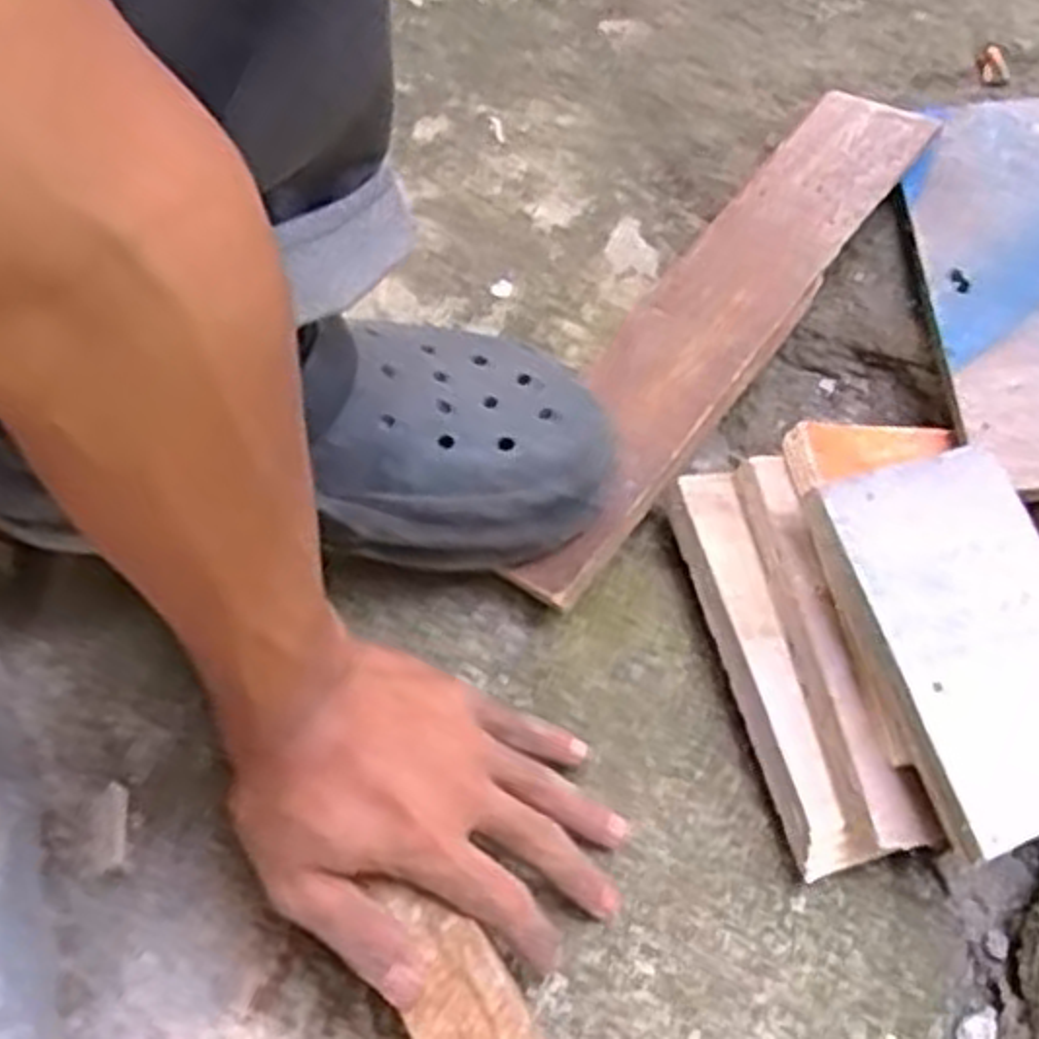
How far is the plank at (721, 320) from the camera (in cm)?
65.3
